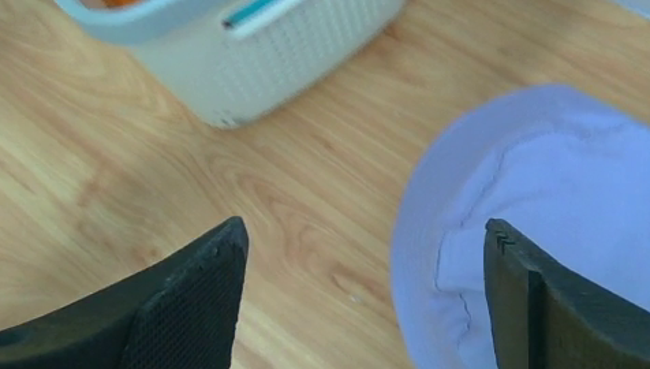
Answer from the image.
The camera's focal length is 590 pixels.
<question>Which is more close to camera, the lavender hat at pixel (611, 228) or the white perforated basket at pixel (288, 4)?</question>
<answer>The lavender hat, by the look of it.</answer>
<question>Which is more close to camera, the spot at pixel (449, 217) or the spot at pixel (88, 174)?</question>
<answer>The spot at pixel (449, 217), by the look of it.</answer>
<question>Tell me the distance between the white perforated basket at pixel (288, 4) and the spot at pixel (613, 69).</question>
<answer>That's roughly 29 centimetres.</answer>
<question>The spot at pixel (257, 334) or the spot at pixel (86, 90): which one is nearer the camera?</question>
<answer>It's the spot at pixel (257, 334).</answer>
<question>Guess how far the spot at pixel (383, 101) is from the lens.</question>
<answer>52 centimetres, roughly.</answer>
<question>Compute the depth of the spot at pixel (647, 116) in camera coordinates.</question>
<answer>46 centimetres, roughly.</answer>
